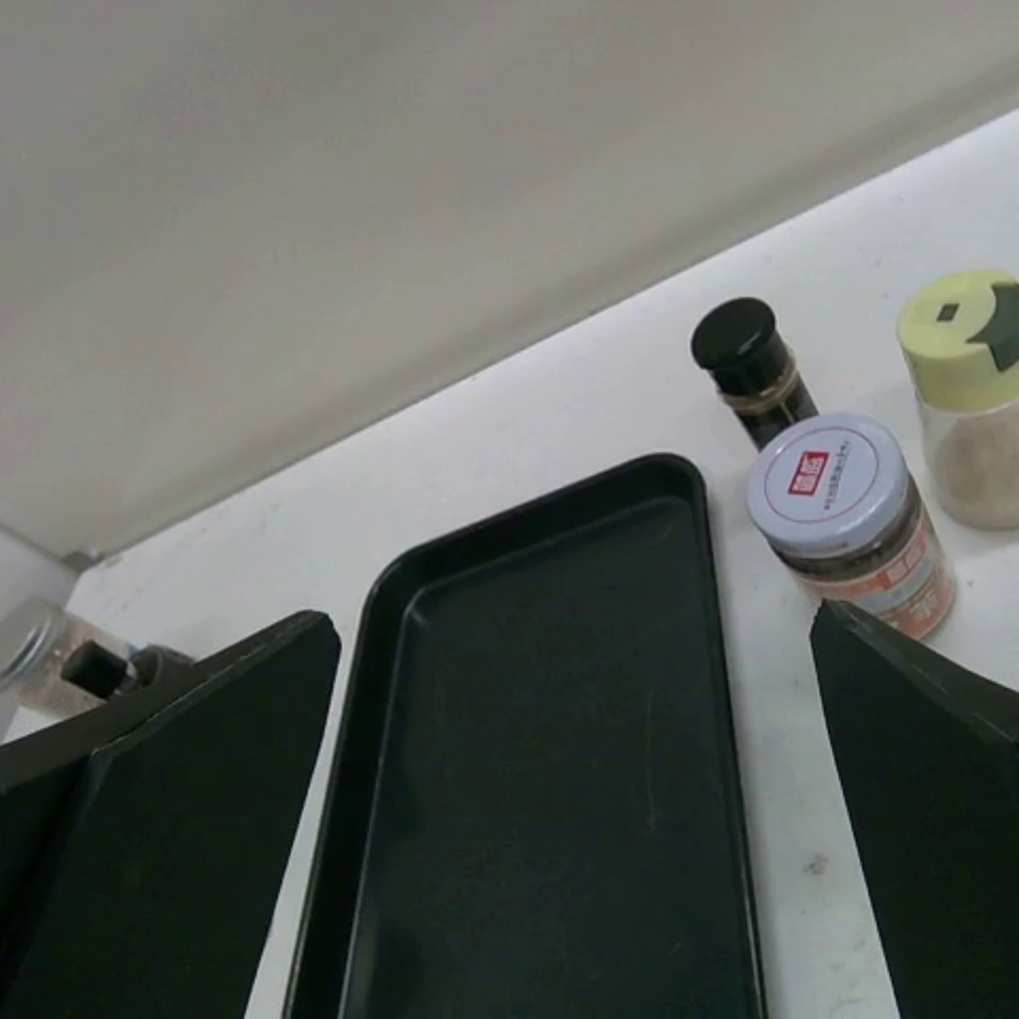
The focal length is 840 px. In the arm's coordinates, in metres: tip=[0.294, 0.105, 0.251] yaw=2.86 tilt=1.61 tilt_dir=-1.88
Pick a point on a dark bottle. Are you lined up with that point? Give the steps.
Dark bottle: pixel (739, 349)
Spot straight below the gripper: (924, 946)
Gap right in the image ~ 0.008 m (as if seen from straight overhead; perspective puts the point's pixel left of the landing spot)
Gap up in the image ~ 0.219 m
Image right, in the arm's axes = (cos(yaw), sin(yaw)) = (cos(2.86), sin(2.86)) = (-0.961, 0.278)
Image up, in the arm's axes = (-sin(yaw), cos(yaw)) = (-0.278, -0.961)
Move = gap right * image right + gap up * image up = 0.008 * (-0.961, 0.278) + 0.219 * (-0.278, -0.961) = (-0.069, -0.208) m
Target = tip + move = (0.294, 0.105) + (-0.069, -0.208) = (0.225, -0.103) m
Distance to move = sqrt((-0.069)**2 + (-0.208)**2) = 0.219 m
Lined up (within 0.02 m)? 0.219 >= 0.02, so no
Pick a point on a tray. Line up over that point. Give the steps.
Tray: pixel (533, 843)
Spot straight below the gripper: (924, 946)
Gap right in the image ~ -0.168 m
Gap up in the image ~ 0.070 m
Image right, in the arm's axes = (cos(yaw), sin(yaw)) = (cos(2.86), sin(2.86)) = (-0.961, 0.278)
Image up, in the arm's axes = (-sin(yaw), cos(yaw)) = (-0.278, -0.961)
Move = gap right * image right + gap up * image up = -0.168 * (-0.961, 0.278) + 0.070 * (-0.278, -0.961) = (0.142, -0.114) m
Target = tip + move = (0.294, 0.105) + (0.142, -0.114) = (0.436, -0.009) m
Distance to move = sqrt(0.142**2 + (-0.114)**2) = 0.182 m
Already lined up (within 0.02 m)? 0.182 >= 0.02, so no
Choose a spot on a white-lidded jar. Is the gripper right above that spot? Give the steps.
White-lidded jar: pixel (835, 499)
Spot straight below the gripper: (924, 946)
Gap right in the image ~ 0.027 m (as if seen from straight overhead; perspective puts the point's pixel left of the landing spot)
Gap up in the image ~ 0.126 m
Image right, in the arm's axes = (cos(yaw), sin(yaw)) = (cos(2.86), sin(2.86)) = (-0.961, 0.278)
Image up, in the arm's axes = (-sin(yaw), cos(yaw)) = (-0.278, -0.961)
Move = gap right * image right + gap up * image up = 0.027 * (-0.961, 0.278) + 0.126 * (-0.278, -0.961) = (-0.061, -0.114) m
Target = tip + move = (0.294, 0.105) + (-0.061, -0.114) = (0.233, -0.009) m
Distance to move = sqrt((-0.061)**2 + (-0.114)**2) = 0.129 m
Lined up (within 0.02 m)? 0.129 >= 0.02, so no
